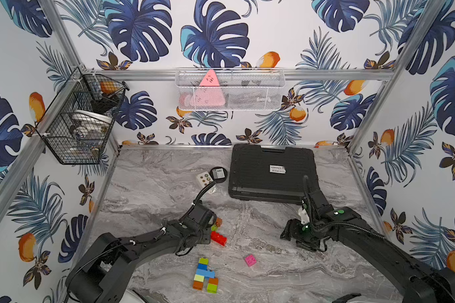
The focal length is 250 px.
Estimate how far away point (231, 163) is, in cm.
111.9
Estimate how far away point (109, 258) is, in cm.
50.2
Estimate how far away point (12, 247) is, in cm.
66.3
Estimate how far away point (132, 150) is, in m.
1.243
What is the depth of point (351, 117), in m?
1.142
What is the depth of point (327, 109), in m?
1.104
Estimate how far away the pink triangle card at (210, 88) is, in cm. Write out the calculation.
Edge pixels: (210, 69), (210, 106)
Actual size: about 13.5 cm
Size in pixels = 106 - 69 = 37 px
Distance from the camera = focal length * actual size / size in pixels = 250 * 13.5 / 37 = 91.2 cm
